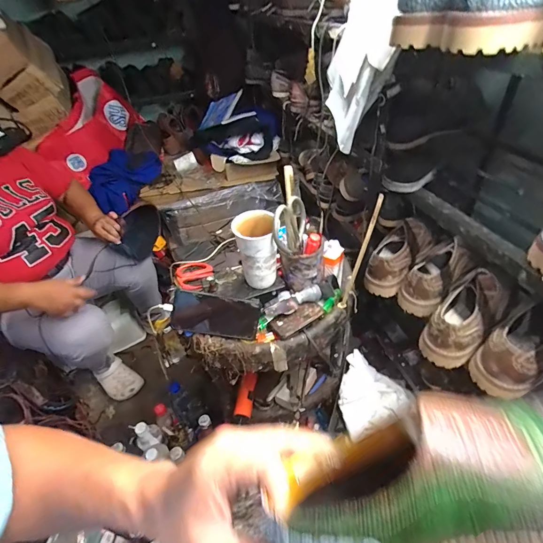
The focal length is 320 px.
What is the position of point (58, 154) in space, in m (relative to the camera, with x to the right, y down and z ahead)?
(-0.805, -0.442, 1.217)

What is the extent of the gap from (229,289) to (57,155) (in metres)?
1.033

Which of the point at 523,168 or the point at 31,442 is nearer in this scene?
the point at 31,442

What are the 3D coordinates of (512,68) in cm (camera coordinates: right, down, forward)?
(28.1, -23.6, 37.6)

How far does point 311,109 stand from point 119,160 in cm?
77.8

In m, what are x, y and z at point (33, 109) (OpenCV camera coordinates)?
(-0.812, -0.551, 1.100)

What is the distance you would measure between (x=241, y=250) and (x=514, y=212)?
2.219 ft

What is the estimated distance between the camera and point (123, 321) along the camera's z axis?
1240mm

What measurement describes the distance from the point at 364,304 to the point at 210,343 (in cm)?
55.1

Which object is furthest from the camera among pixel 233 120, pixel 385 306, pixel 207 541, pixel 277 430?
pixel 233 120

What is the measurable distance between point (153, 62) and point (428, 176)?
155.0 cm

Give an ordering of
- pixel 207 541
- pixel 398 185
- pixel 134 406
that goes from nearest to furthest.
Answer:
pixel 207 541 → pixel 398 185 → pixel 134 406

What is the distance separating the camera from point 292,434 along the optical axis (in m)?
0.258

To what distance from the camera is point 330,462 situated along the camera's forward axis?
0.824ft

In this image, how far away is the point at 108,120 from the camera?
128.7 centimetres

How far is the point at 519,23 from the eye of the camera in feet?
1.138

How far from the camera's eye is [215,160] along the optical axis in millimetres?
1131

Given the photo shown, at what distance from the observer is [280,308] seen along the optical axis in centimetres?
62.2

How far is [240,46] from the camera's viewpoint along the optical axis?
50.33 inches

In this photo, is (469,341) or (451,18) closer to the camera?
(451,18)

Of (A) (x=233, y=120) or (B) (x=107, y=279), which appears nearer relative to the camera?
(B) (x=107, y=279)

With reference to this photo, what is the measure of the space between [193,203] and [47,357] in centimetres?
76.6

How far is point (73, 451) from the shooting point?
0.322 m
